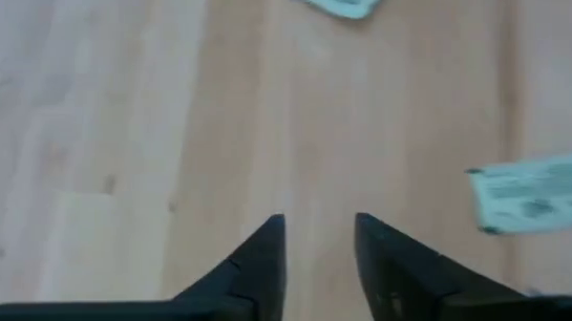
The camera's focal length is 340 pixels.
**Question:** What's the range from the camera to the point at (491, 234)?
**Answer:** Depth: 0.169m.

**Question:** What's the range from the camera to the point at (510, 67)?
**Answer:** Depth: 0.185m.

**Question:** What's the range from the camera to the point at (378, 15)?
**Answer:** Depth: 0.213m.

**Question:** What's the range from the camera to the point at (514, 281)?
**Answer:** Depth: 0.161m.

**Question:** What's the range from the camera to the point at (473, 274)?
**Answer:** Depth: 0.065m.

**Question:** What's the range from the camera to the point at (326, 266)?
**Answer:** Depth: 0.185m.

